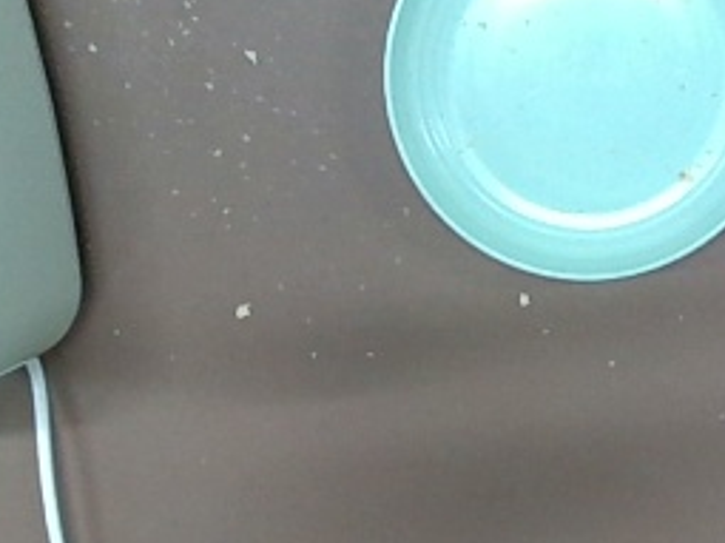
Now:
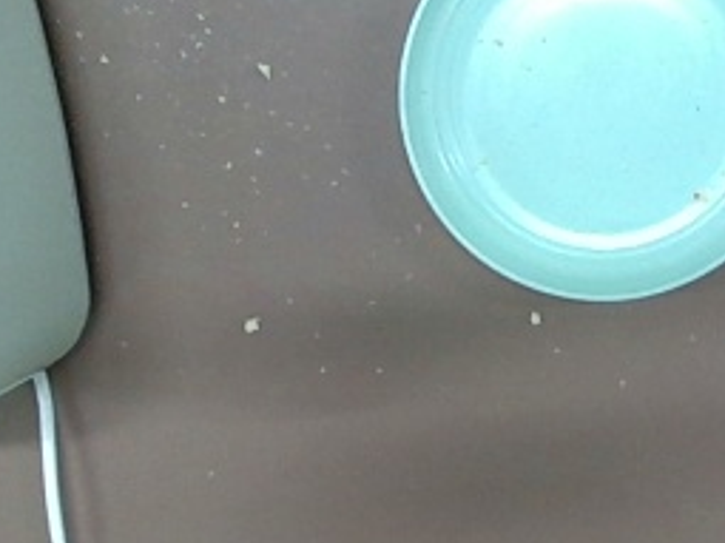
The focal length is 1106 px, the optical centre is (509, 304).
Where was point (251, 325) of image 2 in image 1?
[242, 311]
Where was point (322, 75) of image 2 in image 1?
[309, 60]
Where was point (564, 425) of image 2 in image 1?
[554, 406]
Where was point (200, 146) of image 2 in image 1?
[189, 133]
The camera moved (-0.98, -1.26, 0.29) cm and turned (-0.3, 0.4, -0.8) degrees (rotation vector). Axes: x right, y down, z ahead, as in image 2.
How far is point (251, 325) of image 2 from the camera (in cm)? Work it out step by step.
Match in image 1: (242, 311)
Lens distortion: small
Without the rotation = (242, 311) rotated by (0.3, -0.4, 0.8) degrees = (234, 301)
Shift in y = 301 - 325 = -24 px
Pixels from centre = 301 - 304 = -3 px
Depth = (focal length · move down - pixels from centre · move ahead) / shift = (1106 · (-1.26) - (-3) · 0.29) / (-24) = (-1393.56 - (-0.87)) / (-24) = -1392.69 / (-24) = 58.0 cm
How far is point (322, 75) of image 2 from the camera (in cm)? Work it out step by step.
Match in image 1: (309, 60)
Lens distortion: small
Without the rotation = (309, 60) rotated by (0.3, -0.4, 0.8) degrees = (304, 51)
Shift in y = 51 - 75 = -24 px
Pixels from centre = 51 - 304 = -253 px
Depth = (focal length · move down - pixels from centre · move ahead) / shift = (1106 · (-1.26) - (-253) · 0.29) / (-24) = (-1393.56 - (-73.37)) / (-24) = -1320.19 / (-24) = 55.0 cm
